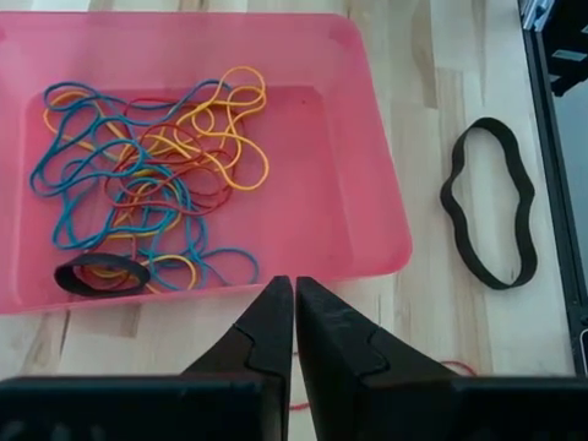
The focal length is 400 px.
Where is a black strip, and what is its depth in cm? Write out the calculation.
Pixel: (488, 124)
Edge pixels: (465, 131), (519, 285)
Apparent size = sqrt((519 - 465)**2 + (285 - 131)**2) = 163 px
Real size ~ 13.5 cm
Distance from the camera = focal length * real size / apparent size = 400 * 13.5 / 163 = 33.1 cm
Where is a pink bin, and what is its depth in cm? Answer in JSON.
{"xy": [319, 222], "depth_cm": 29.9}
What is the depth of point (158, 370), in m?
0.253
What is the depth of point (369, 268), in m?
0.282
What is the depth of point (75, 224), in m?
0.274
